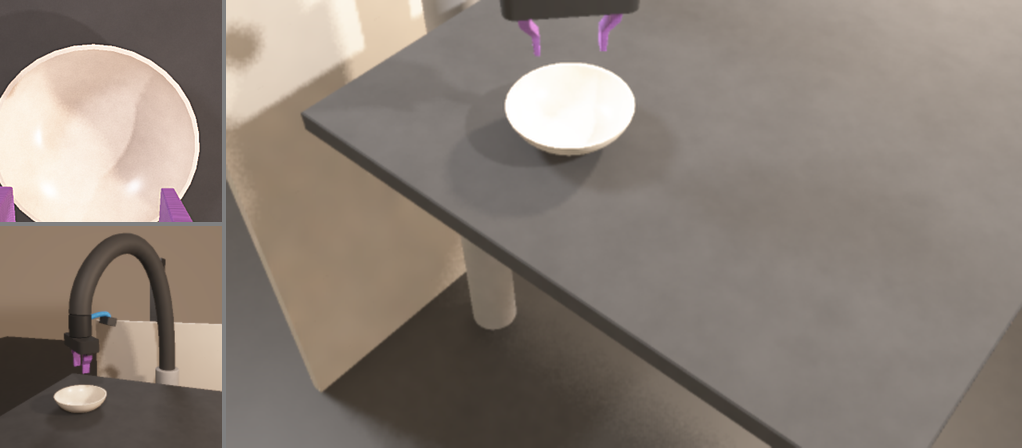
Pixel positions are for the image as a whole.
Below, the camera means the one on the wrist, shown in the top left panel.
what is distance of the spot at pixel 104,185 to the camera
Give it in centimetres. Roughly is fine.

25 cm

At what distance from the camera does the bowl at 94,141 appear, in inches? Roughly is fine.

10 in

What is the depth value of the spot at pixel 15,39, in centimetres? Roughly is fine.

23 cm

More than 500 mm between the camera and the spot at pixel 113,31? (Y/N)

N

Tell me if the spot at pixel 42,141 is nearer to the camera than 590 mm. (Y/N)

Y

